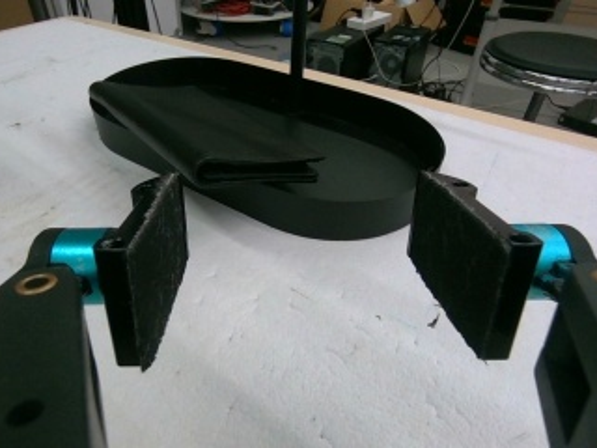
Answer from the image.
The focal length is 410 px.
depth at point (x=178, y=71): 0.397 metres
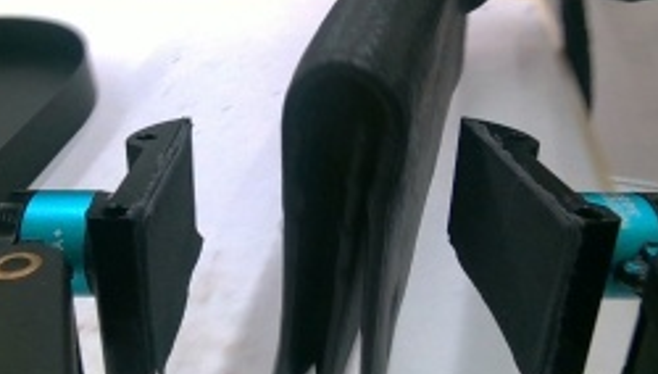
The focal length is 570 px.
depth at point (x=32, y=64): 0.366 metres
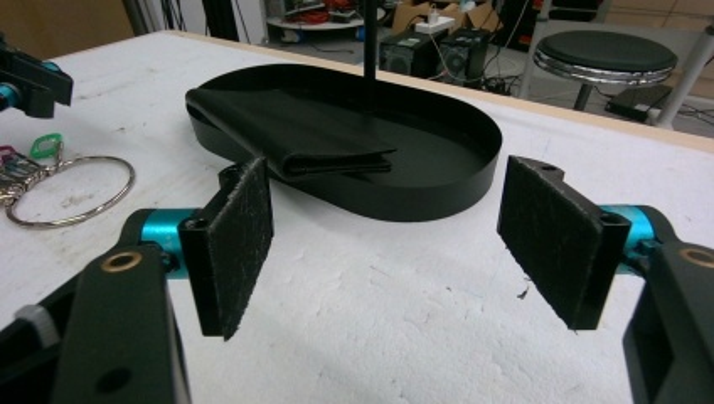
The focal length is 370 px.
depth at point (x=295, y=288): 0.207 metres
